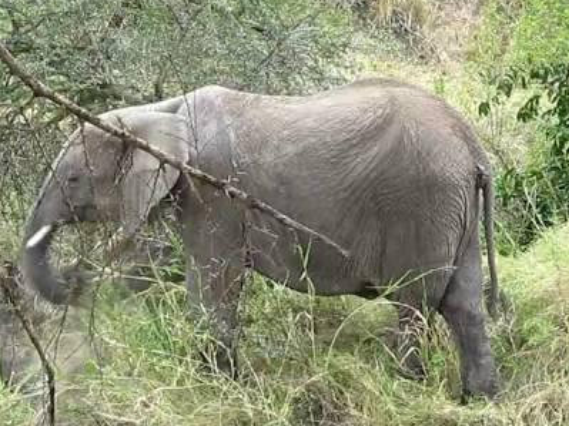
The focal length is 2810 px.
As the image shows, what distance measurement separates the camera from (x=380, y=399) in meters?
9.41

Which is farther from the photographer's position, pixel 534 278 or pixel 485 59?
pixel 485 59

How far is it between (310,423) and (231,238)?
77 cm

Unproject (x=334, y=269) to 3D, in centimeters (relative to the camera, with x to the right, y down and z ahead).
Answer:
(18, 20, 989)

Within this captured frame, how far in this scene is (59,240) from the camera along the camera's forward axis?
10.1m

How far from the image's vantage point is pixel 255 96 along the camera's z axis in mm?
10263

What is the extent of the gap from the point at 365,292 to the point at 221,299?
70 centimetres

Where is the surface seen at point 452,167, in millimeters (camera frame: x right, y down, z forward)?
(581, -158, 9695)

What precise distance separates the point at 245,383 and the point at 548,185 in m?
5.41

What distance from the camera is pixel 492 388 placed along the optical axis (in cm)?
991

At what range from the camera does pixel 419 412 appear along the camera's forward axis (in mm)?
9364

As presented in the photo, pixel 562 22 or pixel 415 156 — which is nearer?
pixel 415 156

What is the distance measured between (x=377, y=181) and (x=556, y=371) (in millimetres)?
1017

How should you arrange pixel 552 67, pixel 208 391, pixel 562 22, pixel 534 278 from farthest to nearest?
pixel 562 22
pixel 552 67
pixel 534 278
pixel 208 391

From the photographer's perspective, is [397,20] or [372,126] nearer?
[372,126]

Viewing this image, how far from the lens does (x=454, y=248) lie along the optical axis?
389 inches

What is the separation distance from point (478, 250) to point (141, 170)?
1.32m

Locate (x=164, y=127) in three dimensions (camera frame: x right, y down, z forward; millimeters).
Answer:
(-420, -300, 9845)

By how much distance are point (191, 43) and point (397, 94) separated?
3.28 m

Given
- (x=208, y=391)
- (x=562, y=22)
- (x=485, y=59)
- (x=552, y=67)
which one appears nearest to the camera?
(x=208, y=391)

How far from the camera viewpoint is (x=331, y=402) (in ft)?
31.0

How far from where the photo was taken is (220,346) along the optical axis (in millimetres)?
9572

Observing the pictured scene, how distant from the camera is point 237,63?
1321 centimetres
